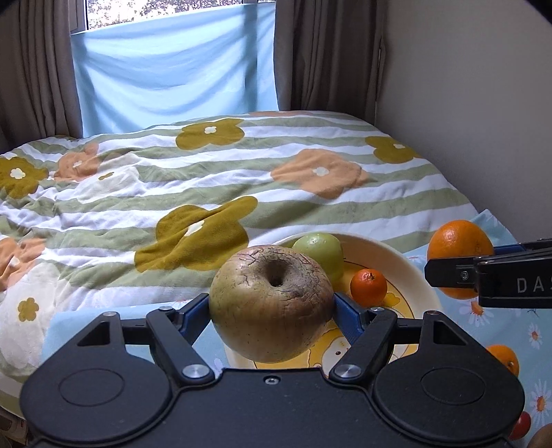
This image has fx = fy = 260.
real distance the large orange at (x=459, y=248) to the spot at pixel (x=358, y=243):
13.4 centimeters.
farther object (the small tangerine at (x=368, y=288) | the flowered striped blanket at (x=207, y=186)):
The flowered striped blanket.
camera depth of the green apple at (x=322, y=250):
23.0 centimeters.
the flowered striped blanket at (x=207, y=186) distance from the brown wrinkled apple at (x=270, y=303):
63.7 centimeters.
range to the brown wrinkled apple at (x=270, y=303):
11.7 centimeters.
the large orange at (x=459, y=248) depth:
13.3 centimeters.
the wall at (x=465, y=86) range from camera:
63.6 centimeters.
